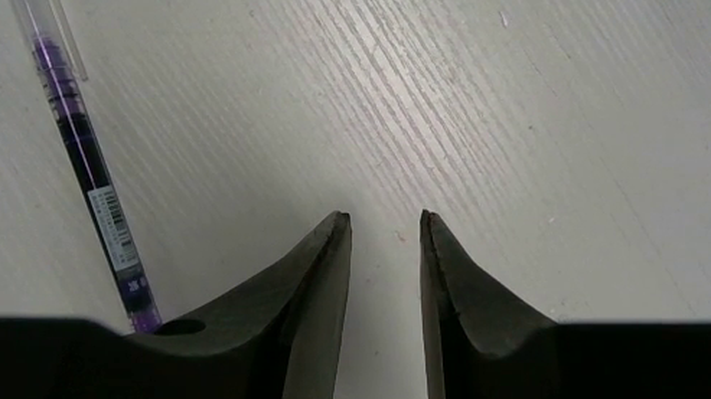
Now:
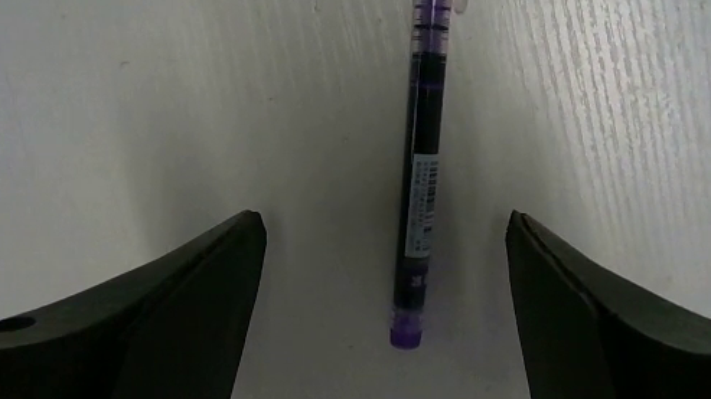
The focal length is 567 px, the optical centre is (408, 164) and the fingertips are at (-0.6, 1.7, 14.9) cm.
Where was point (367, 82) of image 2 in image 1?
[35, 157]
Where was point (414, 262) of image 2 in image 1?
[125, 272]
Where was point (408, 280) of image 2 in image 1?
[127, 287]
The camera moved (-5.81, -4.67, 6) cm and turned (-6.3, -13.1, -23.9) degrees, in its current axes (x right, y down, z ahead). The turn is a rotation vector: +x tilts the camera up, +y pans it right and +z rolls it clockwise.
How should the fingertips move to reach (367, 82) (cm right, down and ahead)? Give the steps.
In image 1: (35, 157)
Lens distortion: small
With the camera's turn undone = (35, 157) rotated by (6.3, 13.1, 23.9) degrees = (233, -13)
Shift in x = 233 − 367 = -134 px
Pixels from centre = 233 − 408 = -175 px
Depth = (focal length × move right − pixels from centre × move ahead) / shift = (567 × (-5.81) − (-175) × 6) / (-134) = (-3294.27 − (-1050)) / (-134) = -2244.27 / (-134) = 16.7 cm
Right of the camera = (x − centre x) × depth / focal length = (367 − 408) × 16.7 / 567 = -1.2 cm
Down from the camera = (y − centre y) × depth / focal length = (82 − 164) × 16.7 / 567 = -2.4 cm
Offset = (right, down, depth) − fingertips = (-1.2, -2.4, 16.7) − (-0.6, 1.7, 14.9) = (-0.6, -4.1, 1.8) cm
Would closing now pinch that exact spot? no
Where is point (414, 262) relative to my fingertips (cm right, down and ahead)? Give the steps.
In image 1: (125, 272)
Lens distortion: small
With the camera's turn undone = (125, 272) rotated by (6.3, 13.1, 23.9) degrees = (265, 116)
Shift in x = 265 − 414 = -149 px
Pixels from centre = 265 − 408 = -143 px
Depth = (focal length × move right − pixels from centre × move ahead) / shift = (567 × (-5.81) − (-143) × 6) / (-149) = (-3294.27 − (-858)) / (-149) = -2436.27 / (-149) = 16.4 cm
Right of the camera = (x − centre x) × depth / focal length = (414 − 408) × 16.4 / 567 = 0.2 cm
Down from the camera = (y − centre y) × depth / focal length = (262 − 164) × 16.4 / 567 = 2.8 cm
Offset = (right, down, depth) − fingertips = (0.2, 2.8, 16.4) − (-0.6, 1.7, 14.9) = (0.8, 1.1, 1.5) cm
Would closing now pinch that exact spot? maybe
